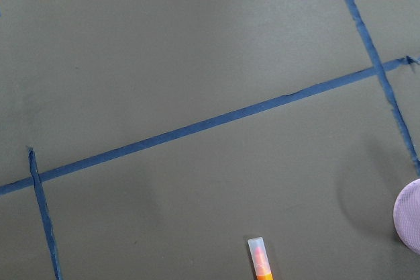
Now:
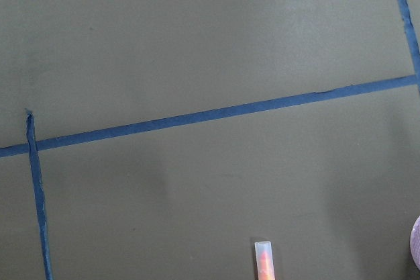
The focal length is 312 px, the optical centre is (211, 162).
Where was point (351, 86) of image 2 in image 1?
[316, 85]
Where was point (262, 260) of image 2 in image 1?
[257, 255]
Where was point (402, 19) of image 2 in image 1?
[353, 19]
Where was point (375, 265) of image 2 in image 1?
[363, 246]
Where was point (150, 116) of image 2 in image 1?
[138, 137]
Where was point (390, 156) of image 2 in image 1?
[362, 143]
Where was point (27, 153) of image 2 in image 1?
[31, 186]
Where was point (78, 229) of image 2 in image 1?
[84, 249]
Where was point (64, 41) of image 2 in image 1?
[54, 82]
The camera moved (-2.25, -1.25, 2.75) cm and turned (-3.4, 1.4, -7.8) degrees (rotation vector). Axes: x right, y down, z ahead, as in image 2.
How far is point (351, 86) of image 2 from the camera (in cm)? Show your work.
Match in image 1: (316, 85)
Lens distortion: small
Without the rotation = (316, 85) rotated by (3.4, -1.4, 7.8) degrees = (320, 81)
Parallax in x = 320 - 351 = -31 px
Pixels from centre = 320 - 211 = 109 px
Depth = (focal length × move right - pixels from centre × move ahead) / parallax = (312 × (-2.25) - 109 × 2.75) / (-31) = (-702 - 299.75) / (-31) = -1001.75 / (-31) = 32.3 cm
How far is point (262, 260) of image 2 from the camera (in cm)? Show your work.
Match in image 1: (257, 255)
Lens distortion: small
Without the rotation = (257, 255) rotated by (3.4, -1.4, 7.8) degrees = (237, 240)
Parallax in x = 237 - 262 = -25 px
Pixels from centre = 237 - 211 = 26 px
Depth = (focal length × move right - pixels from centre × move ahead) / parallax = (312 × (-2.25) - 26 × 2.75) / (-25) = (-702 - 71.5) / (-25) = -773.5 / (-25) = 30.9 cm
